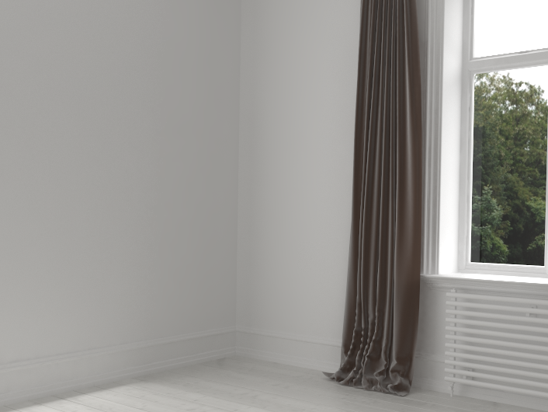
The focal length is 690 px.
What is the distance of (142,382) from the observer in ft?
13.4

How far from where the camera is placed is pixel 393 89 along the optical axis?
413cm

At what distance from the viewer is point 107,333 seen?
4.05 m

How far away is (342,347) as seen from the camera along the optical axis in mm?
4318

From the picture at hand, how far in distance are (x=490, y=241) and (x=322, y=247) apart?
3.46ft

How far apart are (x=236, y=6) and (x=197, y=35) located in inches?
19.3

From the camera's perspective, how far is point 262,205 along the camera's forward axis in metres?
4.87

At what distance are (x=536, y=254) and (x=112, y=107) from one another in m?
2.65

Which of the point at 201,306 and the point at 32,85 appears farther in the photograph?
the point at 201,306

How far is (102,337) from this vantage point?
4.03 meters

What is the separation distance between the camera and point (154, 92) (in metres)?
4.37

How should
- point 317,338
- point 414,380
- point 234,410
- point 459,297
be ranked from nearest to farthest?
point 234,410
point 459,297
point 414,380
point 317,338

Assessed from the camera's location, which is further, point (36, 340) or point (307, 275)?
point (307, 275)

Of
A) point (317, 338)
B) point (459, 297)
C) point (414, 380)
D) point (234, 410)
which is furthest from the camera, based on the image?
point (317, 338)

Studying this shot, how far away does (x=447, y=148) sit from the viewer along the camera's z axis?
418 centimetres

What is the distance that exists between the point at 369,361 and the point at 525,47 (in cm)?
209

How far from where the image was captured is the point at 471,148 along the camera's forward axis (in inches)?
170

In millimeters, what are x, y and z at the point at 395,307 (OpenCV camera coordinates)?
(712, 595, 4040)

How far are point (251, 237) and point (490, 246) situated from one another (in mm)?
1636

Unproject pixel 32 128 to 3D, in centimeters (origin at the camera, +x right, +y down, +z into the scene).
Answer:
(-129, -41, 366)

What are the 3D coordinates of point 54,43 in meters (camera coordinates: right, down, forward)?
(-1.20, -0.89, 3.78)

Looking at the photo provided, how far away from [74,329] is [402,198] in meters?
2.04

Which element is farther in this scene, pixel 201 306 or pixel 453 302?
pixel 201 306
